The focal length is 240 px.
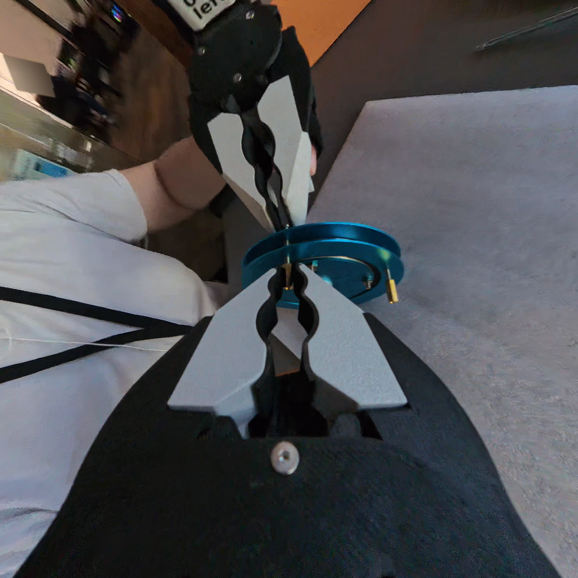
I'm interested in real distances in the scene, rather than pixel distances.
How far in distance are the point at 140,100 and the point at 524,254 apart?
5417mm

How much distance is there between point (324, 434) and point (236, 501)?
0.730 ft

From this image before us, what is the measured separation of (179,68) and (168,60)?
634 millimetres

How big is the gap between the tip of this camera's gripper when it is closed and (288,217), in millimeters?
32

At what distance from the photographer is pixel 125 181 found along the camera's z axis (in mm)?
366

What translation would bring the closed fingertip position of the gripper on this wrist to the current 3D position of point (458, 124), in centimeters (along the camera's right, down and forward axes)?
(14.5, -12.6, 5.2)

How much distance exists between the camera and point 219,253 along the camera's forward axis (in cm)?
55.2

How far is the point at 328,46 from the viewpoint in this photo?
329 millimetres

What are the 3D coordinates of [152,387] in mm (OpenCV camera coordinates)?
(-39, 28, 68)

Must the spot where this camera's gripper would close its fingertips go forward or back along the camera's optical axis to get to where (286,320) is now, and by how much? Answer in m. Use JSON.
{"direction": "forward", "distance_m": 0.127}

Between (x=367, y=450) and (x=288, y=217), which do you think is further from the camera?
(x=288, y=217)

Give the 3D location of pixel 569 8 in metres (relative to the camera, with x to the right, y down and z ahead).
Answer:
(0.206, -0.206, 0.178)

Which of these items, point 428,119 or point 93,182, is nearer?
point 428,119

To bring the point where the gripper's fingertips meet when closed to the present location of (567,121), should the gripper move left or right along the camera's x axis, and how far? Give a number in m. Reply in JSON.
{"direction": "right", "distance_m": 0.188}

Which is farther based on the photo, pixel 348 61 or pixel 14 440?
pixel 348 61

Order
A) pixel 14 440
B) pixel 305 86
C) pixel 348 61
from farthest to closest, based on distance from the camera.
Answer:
pixel 348 61 → pixel 14 440 → pixel 305 86

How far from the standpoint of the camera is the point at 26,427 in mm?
214

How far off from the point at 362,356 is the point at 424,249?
0.163m

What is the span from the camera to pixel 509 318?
0.163 metres

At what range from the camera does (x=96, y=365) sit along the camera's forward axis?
26.2 centimetres

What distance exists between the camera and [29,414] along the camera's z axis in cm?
21.8

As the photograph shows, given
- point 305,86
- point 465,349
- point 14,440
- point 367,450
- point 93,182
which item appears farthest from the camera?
point 93,182

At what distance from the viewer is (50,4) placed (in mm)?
4130

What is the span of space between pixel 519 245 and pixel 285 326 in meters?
0.211

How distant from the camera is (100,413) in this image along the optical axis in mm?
245

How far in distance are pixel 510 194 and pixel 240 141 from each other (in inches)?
7.62

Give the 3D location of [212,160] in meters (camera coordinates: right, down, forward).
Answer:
(-0.053, -0.090, 0.168)
